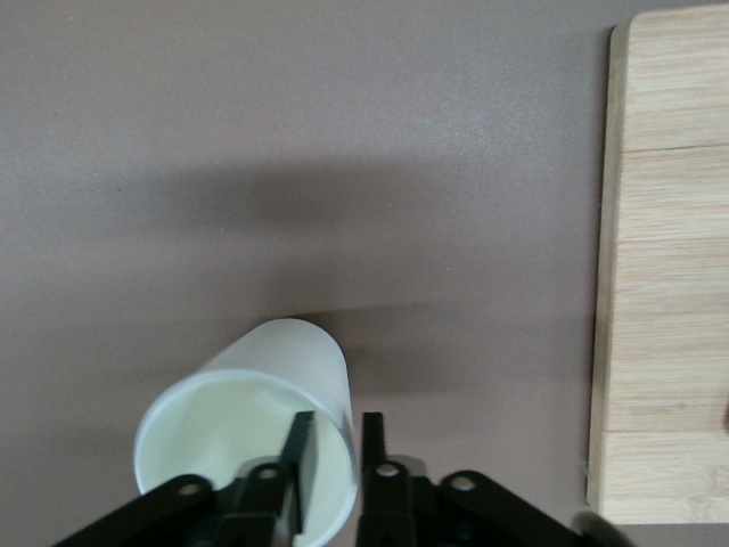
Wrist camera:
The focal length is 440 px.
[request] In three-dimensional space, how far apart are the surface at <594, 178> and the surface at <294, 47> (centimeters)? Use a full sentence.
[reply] As the crow flies, the surface at <594, 178> to the surface at <294, 47> is 14.4 cm.
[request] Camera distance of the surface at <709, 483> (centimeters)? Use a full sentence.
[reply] In this image, the depth of the surface at <709, 483> is roughly 21.5 cm.
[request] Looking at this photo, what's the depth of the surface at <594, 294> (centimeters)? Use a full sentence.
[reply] Relative to the camera, the surface at <594, 294> sits at a depth of 20.8 cm.
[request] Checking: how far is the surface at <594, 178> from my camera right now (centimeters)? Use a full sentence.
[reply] The depth at the surface at <594, 178> is 19.6 cm.
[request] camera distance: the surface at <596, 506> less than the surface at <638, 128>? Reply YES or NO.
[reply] NO
